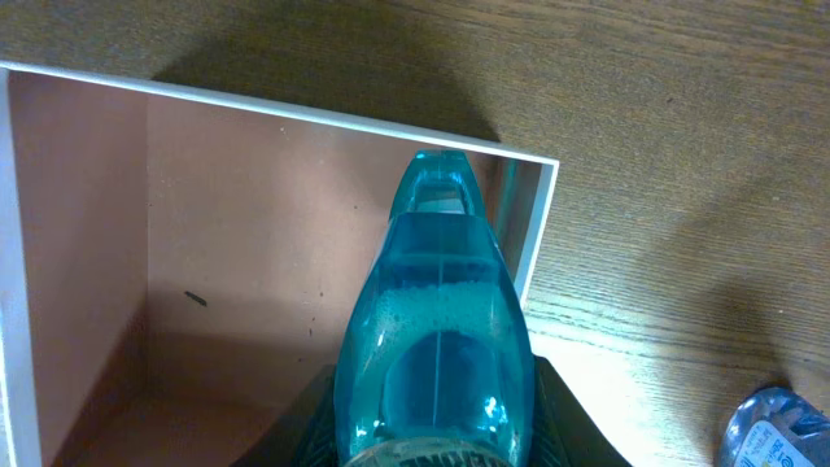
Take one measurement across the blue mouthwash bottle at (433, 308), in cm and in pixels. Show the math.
Actual size ≈ 3.0 cm
Edge pixels: (354, 308), (519, 308)
Size in pixels = 519 − 354 = 165 px
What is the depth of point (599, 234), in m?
0.242
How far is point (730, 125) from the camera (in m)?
0.226
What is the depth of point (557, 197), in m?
0.237
